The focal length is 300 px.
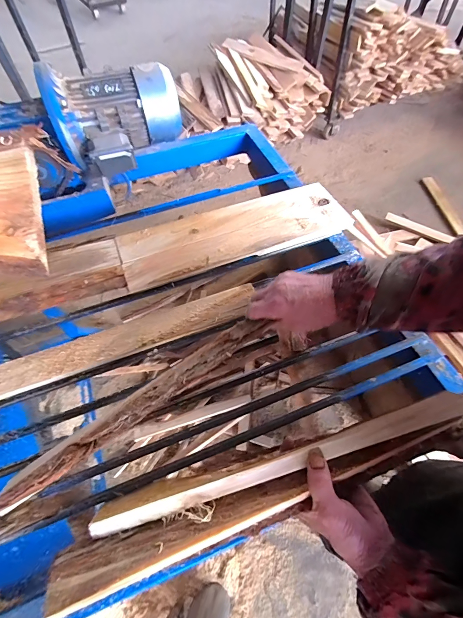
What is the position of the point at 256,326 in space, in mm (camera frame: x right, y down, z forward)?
(34, 23, 402)

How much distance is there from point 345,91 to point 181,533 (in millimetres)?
2239

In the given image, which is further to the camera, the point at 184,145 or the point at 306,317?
the point at 184,145

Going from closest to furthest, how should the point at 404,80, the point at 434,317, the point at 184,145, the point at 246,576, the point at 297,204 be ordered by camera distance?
1. the point at 434,317
2. the point at 297,204
3. the point at 184,145
4. the point at 246,576
5. the point at 404,80

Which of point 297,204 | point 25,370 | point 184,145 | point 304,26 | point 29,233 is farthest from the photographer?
point 304,26

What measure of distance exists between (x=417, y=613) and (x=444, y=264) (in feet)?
1.092

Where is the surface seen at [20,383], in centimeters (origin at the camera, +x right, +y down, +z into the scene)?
(-31.8, 11.2, 44.9)

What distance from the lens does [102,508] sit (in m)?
0.372

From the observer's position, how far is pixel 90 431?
37.5 centimetres

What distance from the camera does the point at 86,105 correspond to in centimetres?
57.9

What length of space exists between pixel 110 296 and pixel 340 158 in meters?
2.009

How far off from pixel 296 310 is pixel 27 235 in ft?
1.208

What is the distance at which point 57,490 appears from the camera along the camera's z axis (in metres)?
0.395

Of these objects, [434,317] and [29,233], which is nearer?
[434,317]

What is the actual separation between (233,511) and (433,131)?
279.2 cm

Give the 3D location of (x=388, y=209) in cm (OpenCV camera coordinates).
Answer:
(98.6, -62.3, 186.8)

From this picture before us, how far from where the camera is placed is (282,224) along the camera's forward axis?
24.36 inches

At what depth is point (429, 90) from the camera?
6.429ft

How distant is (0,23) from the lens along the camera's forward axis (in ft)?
5.356

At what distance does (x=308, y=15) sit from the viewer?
6.574 ft

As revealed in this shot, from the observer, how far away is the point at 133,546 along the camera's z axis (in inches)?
12.91

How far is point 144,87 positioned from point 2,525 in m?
0.752

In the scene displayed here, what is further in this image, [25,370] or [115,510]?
[25,370]
